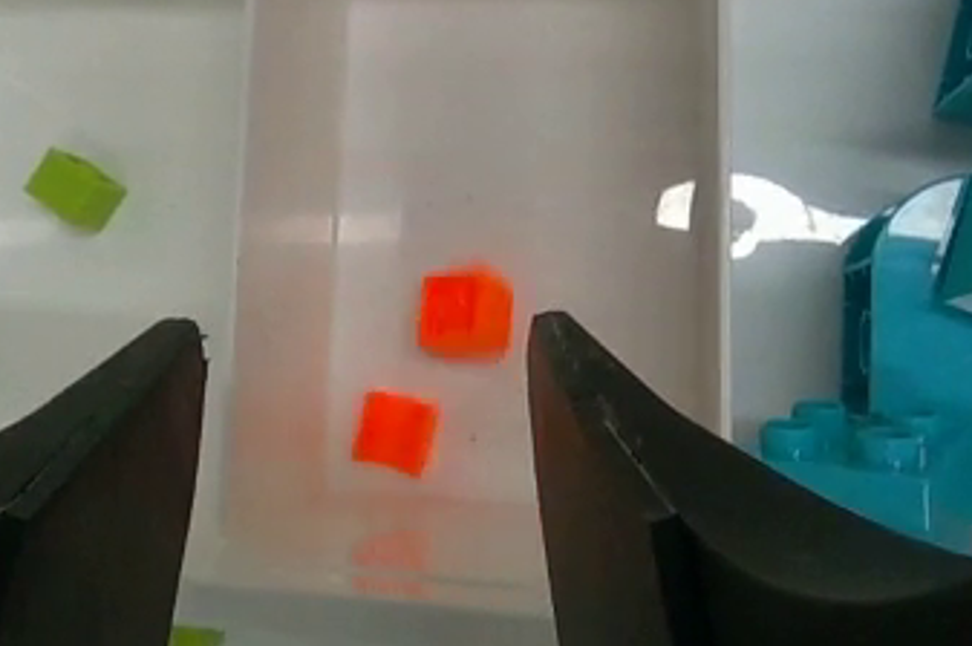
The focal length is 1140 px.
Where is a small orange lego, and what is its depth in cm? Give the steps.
Position in the image: (465, 315)
Edge pixels: (419, 312), (511, 312)
Size in pixels = 511 - 419 = 92 px
Real size: about 2.1 cm
Distance = focal length * real size / size in pixels = 1140 * 2.1 / 92 = 26.0 cm
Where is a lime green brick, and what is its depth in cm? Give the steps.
Position in the image: (62, 183)
Edge pixels: (41, 165), (111, 215)
Size in pixels = sqrt((111 - 41)^2 + (215 - 165)^2) = 86 px
Real size: about 2.1 cm
Distance = focal length * real size / size in pixels = 1140 * 2.1 / 86 = 27.8 cm
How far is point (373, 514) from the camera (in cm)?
25.3
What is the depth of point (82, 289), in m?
0.286
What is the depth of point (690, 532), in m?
0.077
